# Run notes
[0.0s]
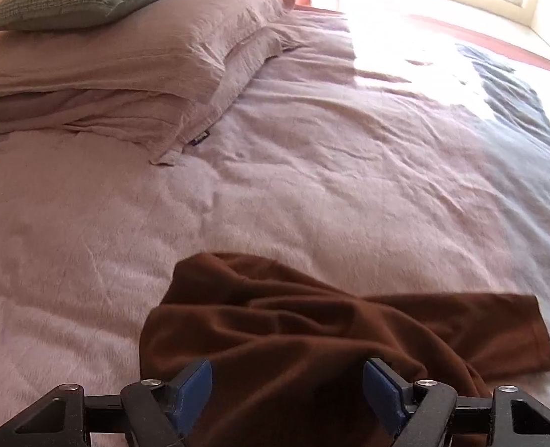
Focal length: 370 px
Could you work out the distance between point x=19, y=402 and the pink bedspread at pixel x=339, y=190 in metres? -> 0.398 m.
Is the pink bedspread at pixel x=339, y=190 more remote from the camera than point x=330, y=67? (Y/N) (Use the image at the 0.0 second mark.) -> N.
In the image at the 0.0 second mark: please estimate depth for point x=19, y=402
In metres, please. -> 0.243 m.
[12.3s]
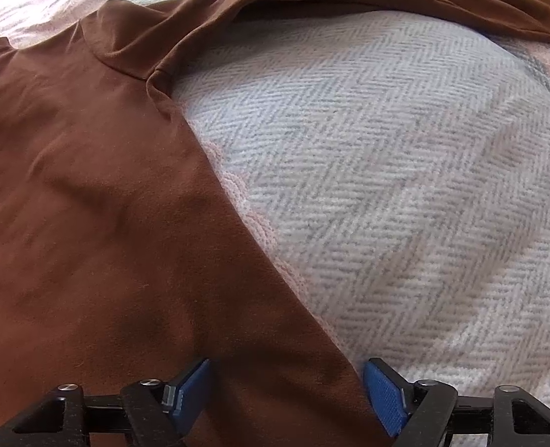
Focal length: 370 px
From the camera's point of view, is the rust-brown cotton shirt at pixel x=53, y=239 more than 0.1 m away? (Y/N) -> Y.
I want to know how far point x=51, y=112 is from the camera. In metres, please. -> 0.235 m.
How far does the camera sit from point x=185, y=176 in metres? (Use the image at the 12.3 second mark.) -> 0.178 m.
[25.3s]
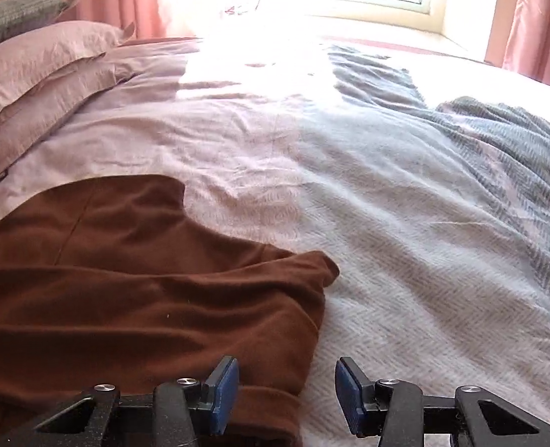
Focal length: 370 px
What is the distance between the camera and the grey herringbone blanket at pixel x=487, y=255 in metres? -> 0.280 m.
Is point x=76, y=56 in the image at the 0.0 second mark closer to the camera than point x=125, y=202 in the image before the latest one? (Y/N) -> N.
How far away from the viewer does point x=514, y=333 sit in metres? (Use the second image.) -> 0.130 m.
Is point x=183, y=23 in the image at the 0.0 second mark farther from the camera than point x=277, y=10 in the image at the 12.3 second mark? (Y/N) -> Y.
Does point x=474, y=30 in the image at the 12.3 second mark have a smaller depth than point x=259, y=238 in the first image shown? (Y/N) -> Y.
